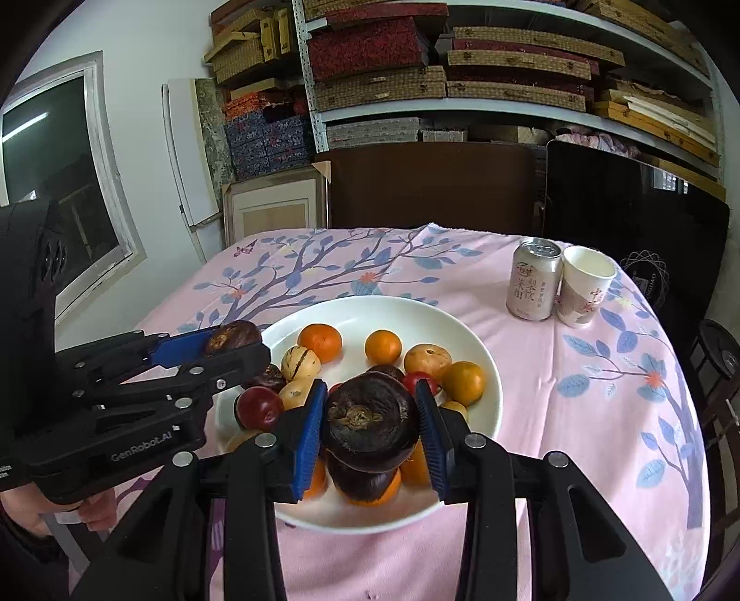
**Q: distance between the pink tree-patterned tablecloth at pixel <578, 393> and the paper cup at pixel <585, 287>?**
About 11.7 cm, straight-line.

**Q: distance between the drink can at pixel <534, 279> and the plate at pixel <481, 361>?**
About 12.4 cm, straight-line.

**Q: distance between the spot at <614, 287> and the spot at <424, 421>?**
About 43.3 cm, straight-line.

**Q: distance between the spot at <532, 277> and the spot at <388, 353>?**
About 18.5 cm, straight-line.

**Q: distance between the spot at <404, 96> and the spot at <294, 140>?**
About 58.2 cm, straight-line.

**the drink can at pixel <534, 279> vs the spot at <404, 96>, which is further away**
It's the spot at <404, 96>.

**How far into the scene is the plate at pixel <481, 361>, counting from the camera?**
Approximately 24.4 cm.

